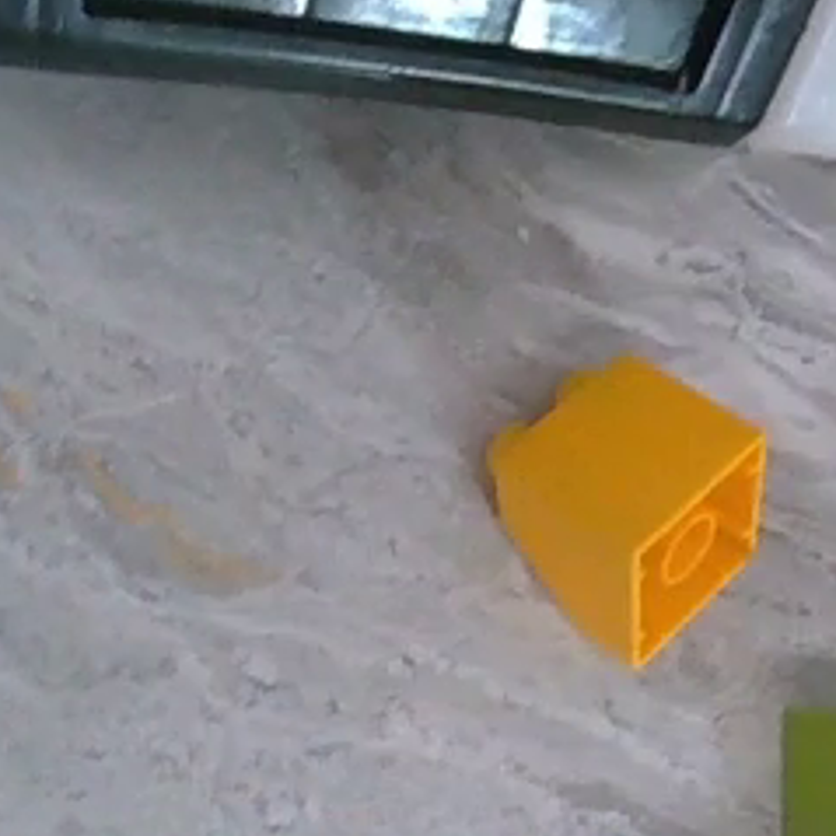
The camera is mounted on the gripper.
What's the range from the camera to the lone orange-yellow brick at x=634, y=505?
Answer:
203 millimeters
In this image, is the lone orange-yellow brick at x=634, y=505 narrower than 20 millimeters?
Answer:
No
